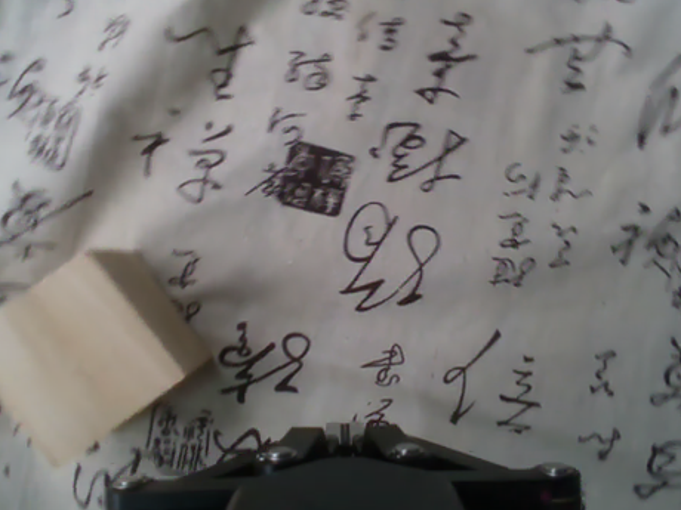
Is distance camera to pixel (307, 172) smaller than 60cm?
yes
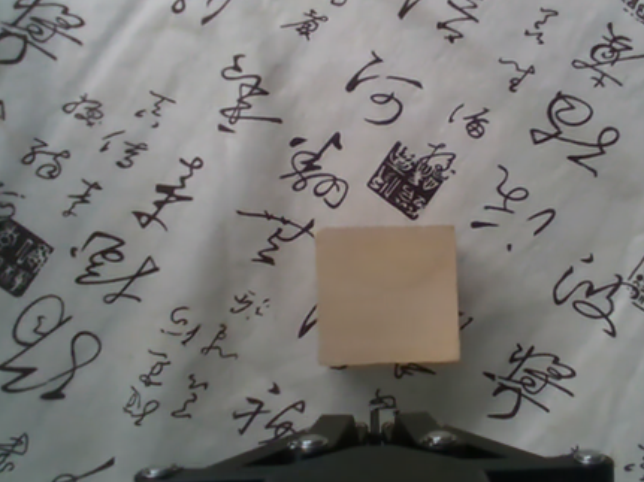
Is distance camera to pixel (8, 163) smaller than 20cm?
no
